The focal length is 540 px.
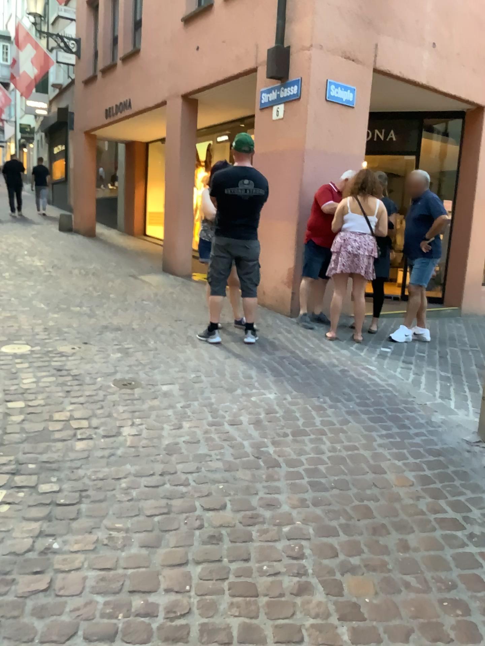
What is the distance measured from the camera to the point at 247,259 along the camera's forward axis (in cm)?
470

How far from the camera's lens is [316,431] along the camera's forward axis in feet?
9.83

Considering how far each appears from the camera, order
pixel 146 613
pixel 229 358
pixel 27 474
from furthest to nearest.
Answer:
pixel 229 358, pixel 27 474, pixel 146 613

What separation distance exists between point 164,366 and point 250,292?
115 centimetres

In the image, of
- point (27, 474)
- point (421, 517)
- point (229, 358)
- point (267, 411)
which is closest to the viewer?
point (421, 517)

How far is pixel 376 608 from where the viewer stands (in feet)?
5.56

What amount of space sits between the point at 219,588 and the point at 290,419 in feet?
4.87

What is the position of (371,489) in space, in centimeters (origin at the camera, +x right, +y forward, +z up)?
(57, 240, -77)

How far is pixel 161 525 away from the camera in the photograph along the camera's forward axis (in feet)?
6.78

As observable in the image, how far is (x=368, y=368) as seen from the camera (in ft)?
13.8

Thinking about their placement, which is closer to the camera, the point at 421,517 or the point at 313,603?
the point at 313,603

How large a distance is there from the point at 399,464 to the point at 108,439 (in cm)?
145

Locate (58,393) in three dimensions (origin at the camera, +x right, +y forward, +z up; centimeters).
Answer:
(-112, 331, -48)

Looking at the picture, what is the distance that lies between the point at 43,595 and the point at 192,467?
946 mm

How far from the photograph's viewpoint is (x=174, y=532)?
203 cm

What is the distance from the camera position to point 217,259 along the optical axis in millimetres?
4668

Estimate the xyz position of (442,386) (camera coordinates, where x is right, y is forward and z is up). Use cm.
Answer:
(145, 393, -51)

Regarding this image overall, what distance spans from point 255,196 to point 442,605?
3402mm

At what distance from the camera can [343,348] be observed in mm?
4770

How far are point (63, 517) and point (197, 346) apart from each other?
2590 mm

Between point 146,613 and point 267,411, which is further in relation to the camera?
point 267,411

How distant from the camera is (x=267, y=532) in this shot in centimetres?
206
